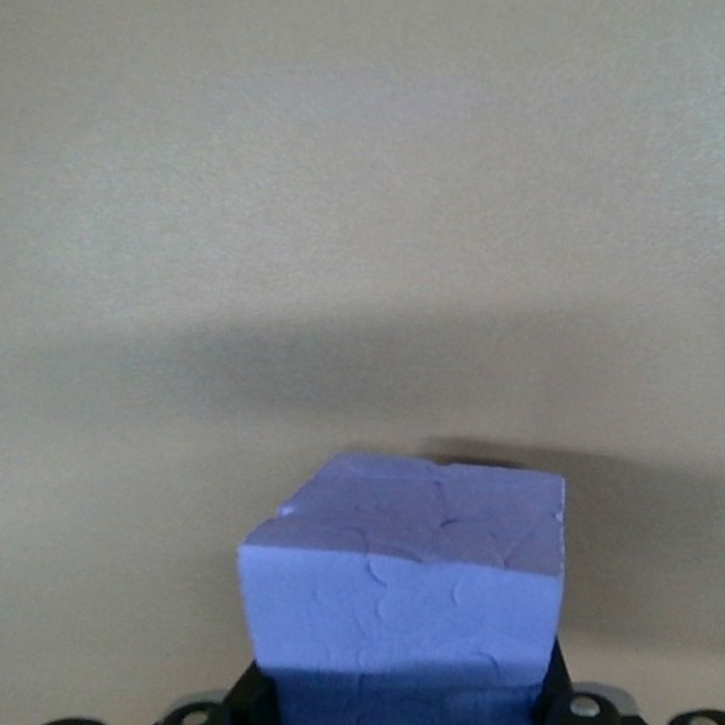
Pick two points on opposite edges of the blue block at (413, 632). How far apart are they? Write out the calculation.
True span ≈ 5.8 cm
Opposite edges: (250, 632), (555, 632)
Span in the image = 555 − 250 = 305 px
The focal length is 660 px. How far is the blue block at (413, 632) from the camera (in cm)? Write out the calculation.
Distance from the camera = focal length × true span ÷ span in the image = 660 × 5.8 ÷ 305 = 12.6 cm
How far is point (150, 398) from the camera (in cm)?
21.3
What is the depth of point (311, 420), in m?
0.203
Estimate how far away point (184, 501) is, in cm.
22.0
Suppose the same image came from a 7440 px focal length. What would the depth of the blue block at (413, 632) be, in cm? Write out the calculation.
Distance from the camera = focal length × true span ÷ span in the image = 7440 × 5.8 ÷ 305 = 141.5 cm
